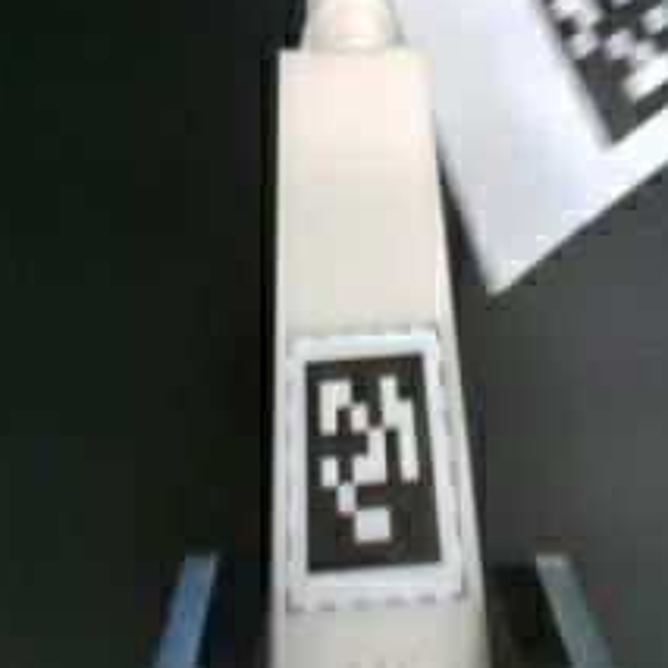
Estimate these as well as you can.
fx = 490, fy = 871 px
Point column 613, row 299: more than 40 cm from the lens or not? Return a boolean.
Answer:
false
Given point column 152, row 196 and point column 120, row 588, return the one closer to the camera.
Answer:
point column 120, row 588
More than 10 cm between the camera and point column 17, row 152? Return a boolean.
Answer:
true
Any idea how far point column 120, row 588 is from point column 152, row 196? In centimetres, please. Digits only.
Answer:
7.6
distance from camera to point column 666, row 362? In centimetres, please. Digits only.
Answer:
15.0
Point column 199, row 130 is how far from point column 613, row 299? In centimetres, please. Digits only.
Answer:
14.5
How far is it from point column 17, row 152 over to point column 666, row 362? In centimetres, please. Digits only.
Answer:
22.3
